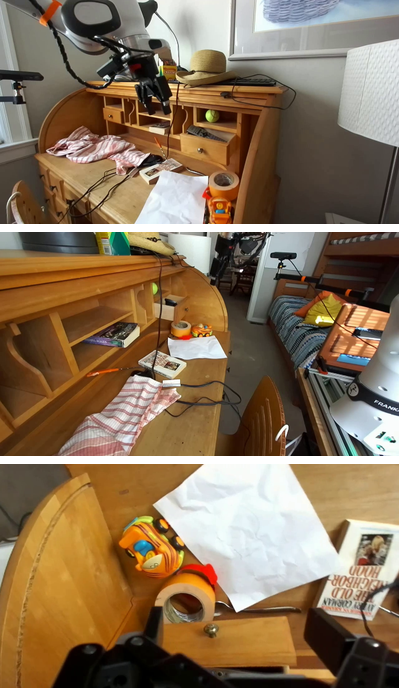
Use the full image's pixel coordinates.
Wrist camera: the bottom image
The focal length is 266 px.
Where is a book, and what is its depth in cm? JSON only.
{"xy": [362, 568], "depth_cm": 46.1}
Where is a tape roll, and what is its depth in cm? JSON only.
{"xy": [188, 588], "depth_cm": 49.7}
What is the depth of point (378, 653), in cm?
10.8
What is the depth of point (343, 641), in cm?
12.4
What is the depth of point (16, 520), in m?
1.438
